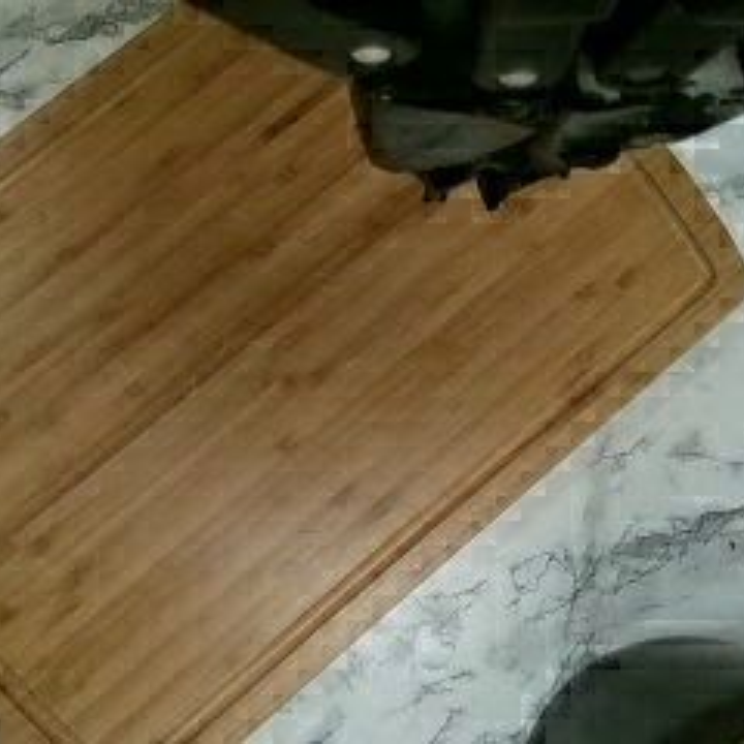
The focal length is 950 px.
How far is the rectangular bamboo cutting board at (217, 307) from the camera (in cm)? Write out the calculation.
True size ≈ 29.4 cm
Endpoints: (52, 104), (433, 573)
Apparent size = √((433 − 52)² + (573 − 104)²) = 604 px
Depth = focal length × true size ÷ apparent size = 950 × 29.4 ÷ 604 = 46.2 cm
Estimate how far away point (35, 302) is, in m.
0.460
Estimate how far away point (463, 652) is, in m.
0.444
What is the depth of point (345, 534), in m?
0.441
